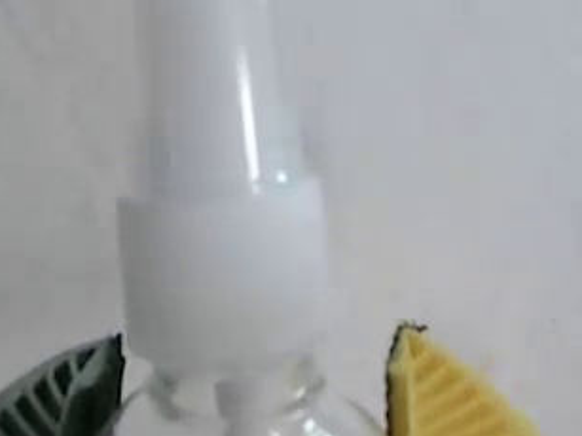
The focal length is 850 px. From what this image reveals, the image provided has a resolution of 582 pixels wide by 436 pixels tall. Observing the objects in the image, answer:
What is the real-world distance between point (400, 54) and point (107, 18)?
7.2cm

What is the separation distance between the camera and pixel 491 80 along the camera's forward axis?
0.22m

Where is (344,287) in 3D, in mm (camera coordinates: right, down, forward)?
(12, 15, 192)

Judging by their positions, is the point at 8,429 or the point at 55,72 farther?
the point at 55,72

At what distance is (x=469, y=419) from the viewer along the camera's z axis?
0.11 meters

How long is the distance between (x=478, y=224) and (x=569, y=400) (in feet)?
0.14

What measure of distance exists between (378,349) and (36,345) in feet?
0.24

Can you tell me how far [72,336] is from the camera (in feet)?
0.57

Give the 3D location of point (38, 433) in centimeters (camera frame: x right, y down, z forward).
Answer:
(-3.0, 2.6, 10.2)

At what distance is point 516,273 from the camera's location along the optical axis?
20.7cm

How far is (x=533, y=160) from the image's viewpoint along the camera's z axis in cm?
21.7

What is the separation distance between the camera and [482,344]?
199mm

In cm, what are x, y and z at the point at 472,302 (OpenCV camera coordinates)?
(4.1, 1.9, 20.1)

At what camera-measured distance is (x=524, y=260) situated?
208 mm

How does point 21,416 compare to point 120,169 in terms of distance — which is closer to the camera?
point 21,416

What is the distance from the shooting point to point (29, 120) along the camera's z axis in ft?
0.61

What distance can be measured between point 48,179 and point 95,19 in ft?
0.13

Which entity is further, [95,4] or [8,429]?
[95,4]

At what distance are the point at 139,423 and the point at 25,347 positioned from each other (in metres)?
0.07

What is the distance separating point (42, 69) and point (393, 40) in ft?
0.28

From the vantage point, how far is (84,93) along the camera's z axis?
190mm
